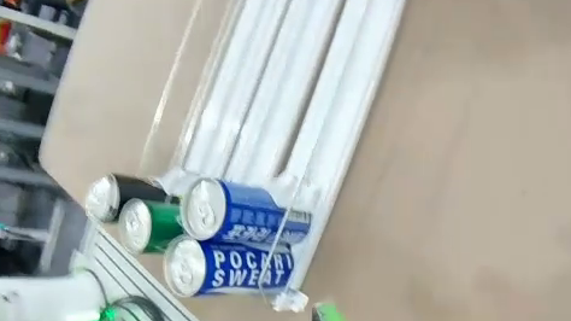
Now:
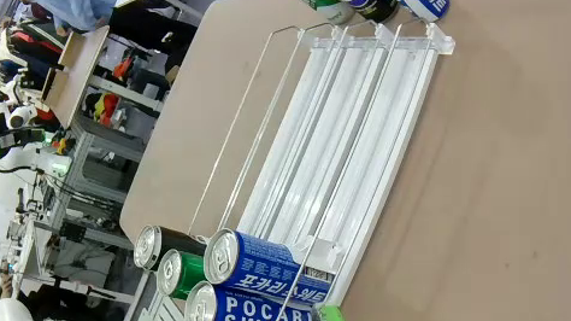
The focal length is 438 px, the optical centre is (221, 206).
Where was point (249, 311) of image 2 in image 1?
[236, 263]
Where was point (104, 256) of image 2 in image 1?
[11, 192]
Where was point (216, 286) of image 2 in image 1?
[202, 242]
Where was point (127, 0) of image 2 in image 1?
out of view
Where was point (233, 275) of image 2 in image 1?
[221, 229]
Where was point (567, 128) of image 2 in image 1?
[554, 73]
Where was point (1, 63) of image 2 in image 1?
out of view
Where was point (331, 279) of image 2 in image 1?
[309, 219]
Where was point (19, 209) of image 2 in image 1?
out of view
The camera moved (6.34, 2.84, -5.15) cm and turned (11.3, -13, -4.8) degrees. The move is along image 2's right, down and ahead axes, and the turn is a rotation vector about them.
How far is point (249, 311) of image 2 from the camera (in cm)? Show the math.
Same point in image 1: (236, 263)
Lens distortion: small
Corrected for the turn = (236, 263) rotated by (-11.3, 13, 4.8) degrees = (332, 364)
Shift in x = 332 - 249 = 83 px
Pixels from centre = 332 - 221 = 111 px
Depth = (focal length * move right - pixels from centre * move ahead) / shift = (438 * 6.34 - 111 * (-5.15)) / 83 = (2776.92 - (-571.65)) / 83 = 3348.57 / 83 = 40.3 cm
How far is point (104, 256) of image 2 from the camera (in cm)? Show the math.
Same point in image 1: (11, 192)
Lens distortion: too large to triangulate
Depth: about 351.3 cm
